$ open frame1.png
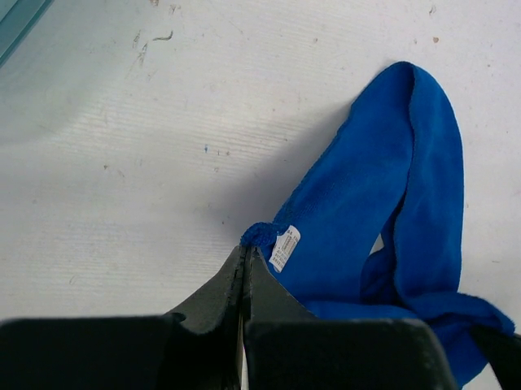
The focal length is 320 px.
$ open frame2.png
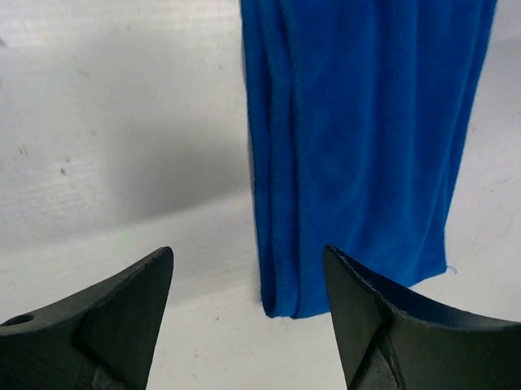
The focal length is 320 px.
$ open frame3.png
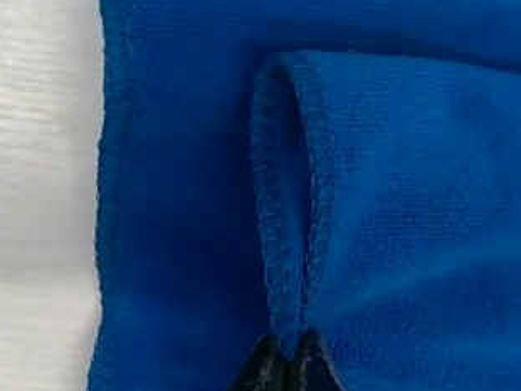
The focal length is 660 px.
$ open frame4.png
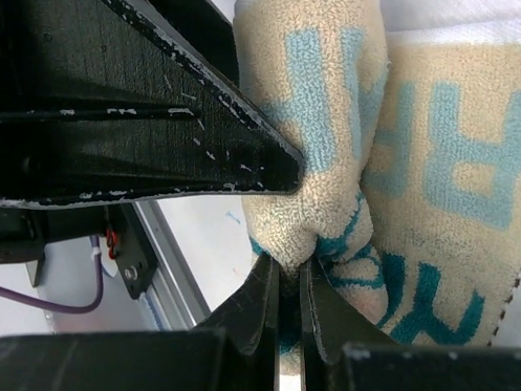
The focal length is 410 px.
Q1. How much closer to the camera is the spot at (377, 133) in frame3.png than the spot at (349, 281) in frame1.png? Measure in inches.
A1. 5.9 inches

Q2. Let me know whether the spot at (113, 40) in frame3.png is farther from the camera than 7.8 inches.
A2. Nope

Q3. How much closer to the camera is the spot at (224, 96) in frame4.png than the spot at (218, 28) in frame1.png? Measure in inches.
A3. 5.7 inches

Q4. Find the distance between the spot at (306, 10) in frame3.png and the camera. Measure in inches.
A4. 5.6 inches

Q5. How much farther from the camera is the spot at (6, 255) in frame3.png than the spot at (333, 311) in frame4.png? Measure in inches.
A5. 3.0 inches

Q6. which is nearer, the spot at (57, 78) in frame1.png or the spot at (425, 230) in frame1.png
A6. The spot at (57, 78) in frame1.png

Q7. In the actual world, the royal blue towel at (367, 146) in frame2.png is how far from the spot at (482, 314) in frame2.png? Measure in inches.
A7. 11.2 inches

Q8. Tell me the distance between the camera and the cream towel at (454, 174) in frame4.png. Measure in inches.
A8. 5.4 inches

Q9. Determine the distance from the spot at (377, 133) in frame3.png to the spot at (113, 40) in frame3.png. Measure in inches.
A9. 2.3 inches

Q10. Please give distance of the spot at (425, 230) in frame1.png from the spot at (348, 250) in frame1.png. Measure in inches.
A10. 3.3 inches

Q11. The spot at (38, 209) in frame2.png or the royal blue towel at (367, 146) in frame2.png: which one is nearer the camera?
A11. The spot at (38, 209) in frame2.png

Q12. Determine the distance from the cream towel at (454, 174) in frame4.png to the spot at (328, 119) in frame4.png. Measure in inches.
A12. 2.0 inches

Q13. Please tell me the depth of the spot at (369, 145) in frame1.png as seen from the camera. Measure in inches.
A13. 11.2 inches

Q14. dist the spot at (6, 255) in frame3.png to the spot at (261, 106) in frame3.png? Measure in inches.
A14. 2.9 inches

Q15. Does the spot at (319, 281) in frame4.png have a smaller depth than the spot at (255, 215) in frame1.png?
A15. Yep

